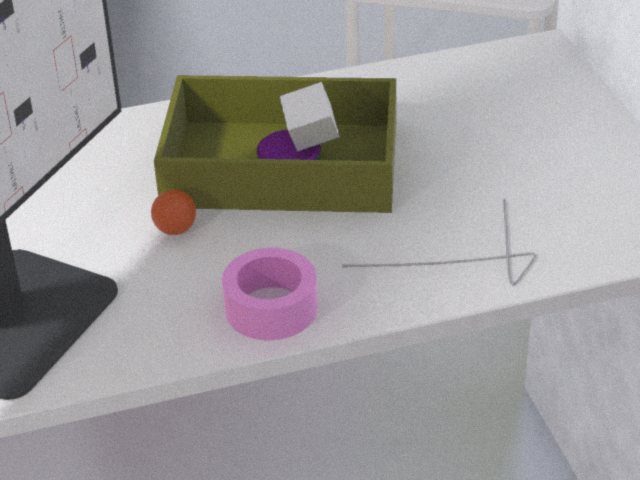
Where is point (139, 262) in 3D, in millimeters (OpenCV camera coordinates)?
(-222, 28, 1743)

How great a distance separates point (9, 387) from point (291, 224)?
42.4cm

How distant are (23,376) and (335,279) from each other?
1.270 feet

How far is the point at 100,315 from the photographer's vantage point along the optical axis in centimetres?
167.0

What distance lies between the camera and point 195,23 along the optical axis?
3713 millimetres

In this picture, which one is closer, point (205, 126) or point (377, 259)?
point (377, 259)

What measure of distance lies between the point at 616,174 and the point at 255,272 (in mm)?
513

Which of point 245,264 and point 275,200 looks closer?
point 245,264

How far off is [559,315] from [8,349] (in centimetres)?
108.9

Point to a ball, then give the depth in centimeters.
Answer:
(173, 212), 174.5 centimeters

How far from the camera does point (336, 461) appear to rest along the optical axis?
251.4 centimetres

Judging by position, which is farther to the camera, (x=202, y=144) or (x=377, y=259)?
(x=202, y=144)

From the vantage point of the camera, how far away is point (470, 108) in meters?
1.985

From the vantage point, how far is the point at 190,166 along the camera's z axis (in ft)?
5.846

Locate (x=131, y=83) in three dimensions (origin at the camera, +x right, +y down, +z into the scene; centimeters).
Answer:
(-46.6, -38.7, 349.6)

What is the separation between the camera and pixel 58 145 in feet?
5.373

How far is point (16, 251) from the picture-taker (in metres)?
1.751

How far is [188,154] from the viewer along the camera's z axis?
1913 mm
